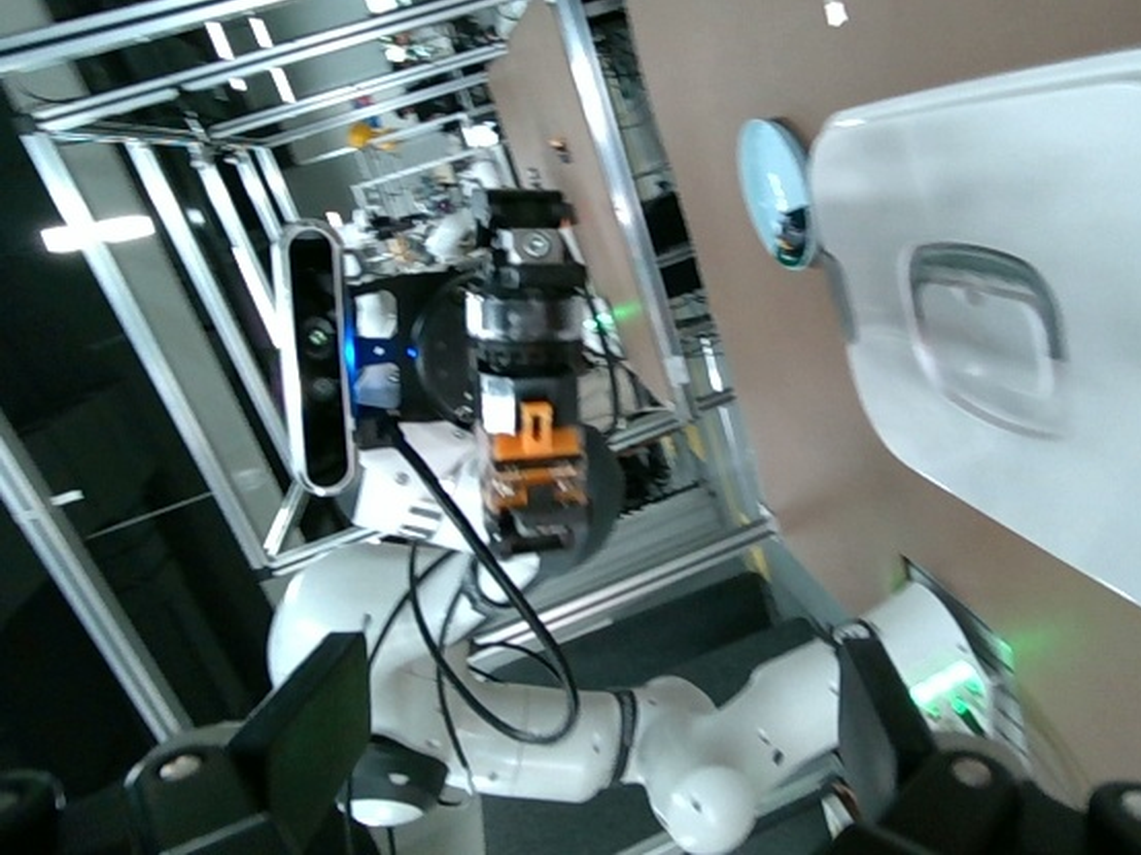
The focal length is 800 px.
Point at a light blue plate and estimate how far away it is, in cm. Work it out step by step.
Position in the image: (771, 155)
Edge pixels: (767, 120), (785, 265)
Size in pixels = sqrt((785 - 767)^2 + (265 - 120)^2) = 146 px
True size: about 17.2 cm
Depth = focal length * true size / size in pixels = 800 * 17.2 / 146 = 94.2 cm
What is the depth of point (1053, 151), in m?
0.303
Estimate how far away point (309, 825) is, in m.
0.123
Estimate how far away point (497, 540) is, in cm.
25.0
